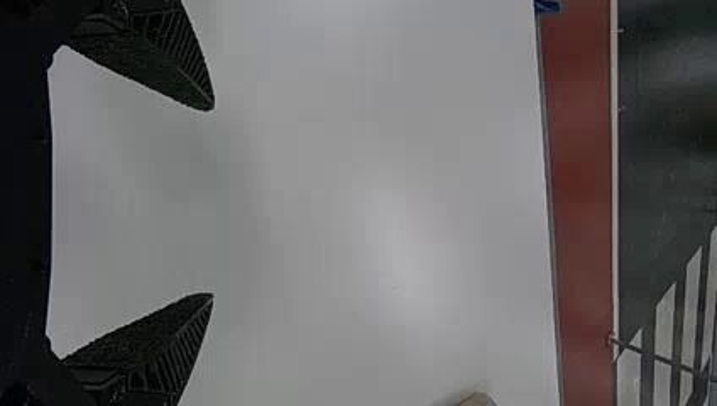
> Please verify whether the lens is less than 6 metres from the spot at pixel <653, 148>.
yes
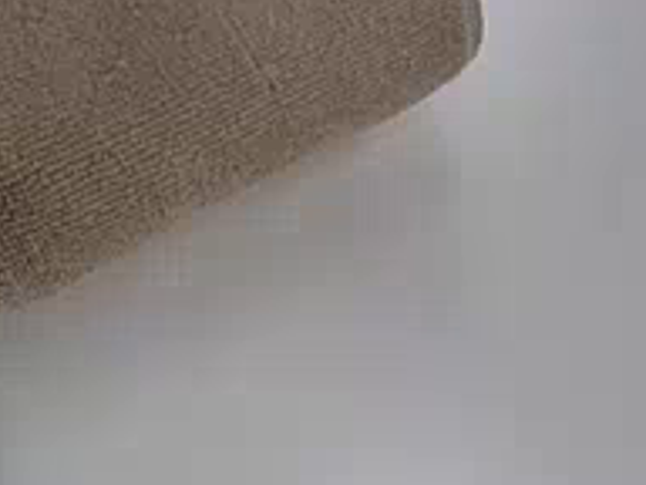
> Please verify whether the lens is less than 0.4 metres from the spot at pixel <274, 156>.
yes
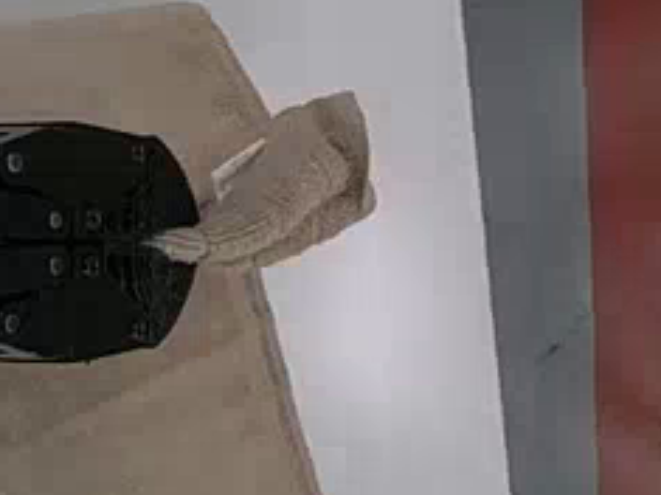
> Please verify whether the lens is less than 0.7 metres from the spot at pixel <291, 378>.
yes
